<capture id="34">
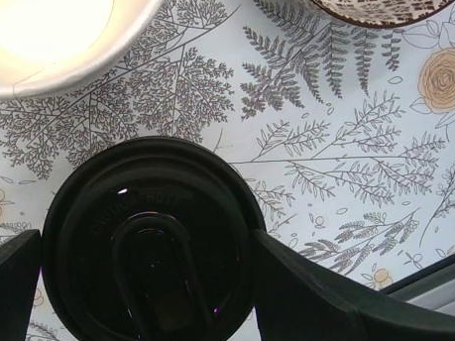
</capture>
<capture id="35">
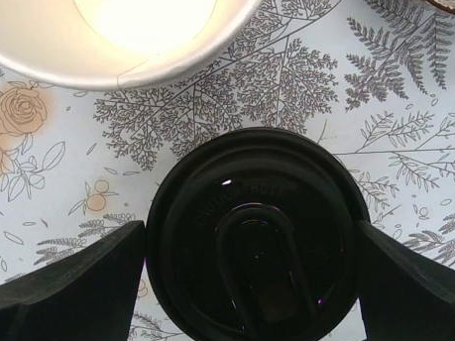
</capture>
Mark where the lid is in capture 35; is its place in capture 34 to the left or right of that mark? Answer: left
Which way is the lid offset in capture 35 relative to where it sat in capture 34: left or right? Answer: right
